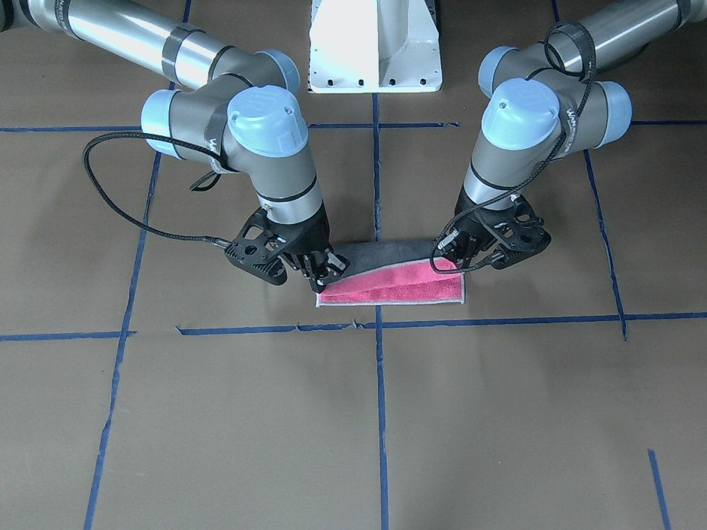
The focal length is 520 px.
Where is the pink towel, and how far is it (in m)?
(384, 273), 0.842 m
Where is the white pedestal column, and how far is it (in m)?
(361, 40), 1.005 m
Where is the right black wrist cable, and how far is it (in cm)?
(208, 183), 92.6 cm
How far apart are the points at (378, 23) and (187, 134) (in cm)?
50.8
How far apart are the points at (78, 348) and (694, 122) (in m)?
1.174
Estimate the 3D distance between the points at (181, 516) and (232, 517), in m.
0.069
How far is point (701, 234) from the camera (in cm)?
92.7
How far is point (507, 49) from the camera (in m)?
0.725
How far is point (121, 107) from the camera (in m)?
0.984
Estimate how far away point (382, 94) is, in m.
1.024
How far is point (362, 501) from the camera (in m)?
0.729
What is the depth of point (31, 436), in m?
0.749
